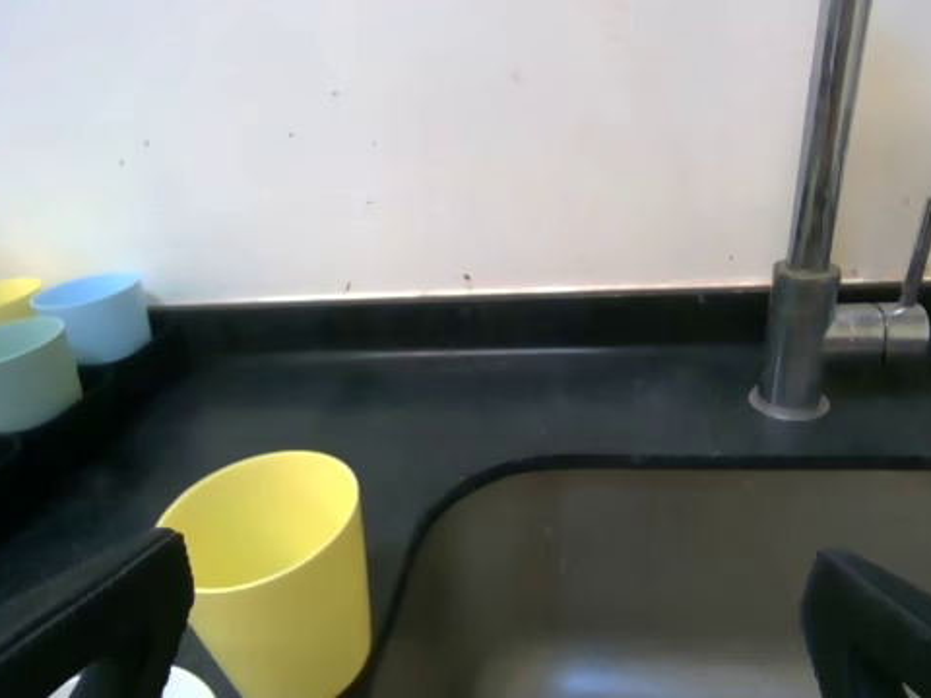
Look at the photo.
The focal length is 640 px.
Suppose the robot wants the yellow cup seen at x=274, y=553 dead centre in its view. Should it rotate the camera right or left? Format: JSON
=> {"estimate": "left"}
Which way in the image would the yellow cup seen at x=274, y=553 need to slide to cover the faucet seen at x=817, y=214, left or right? Format: JSON
=> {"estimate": "right"}
